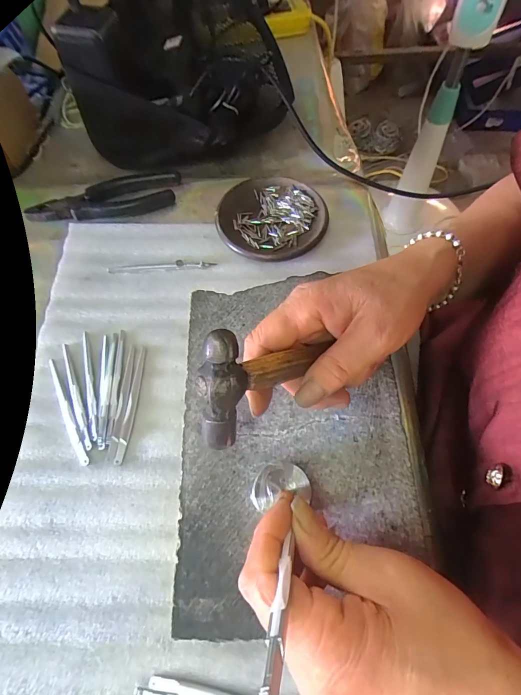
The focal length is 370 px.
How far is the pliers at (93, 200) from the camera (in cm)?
40.5
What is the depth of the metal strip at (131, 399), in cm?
31.4
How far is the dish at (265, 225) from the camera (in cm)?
38.6
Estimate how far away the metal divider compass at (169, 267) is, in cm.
37.2
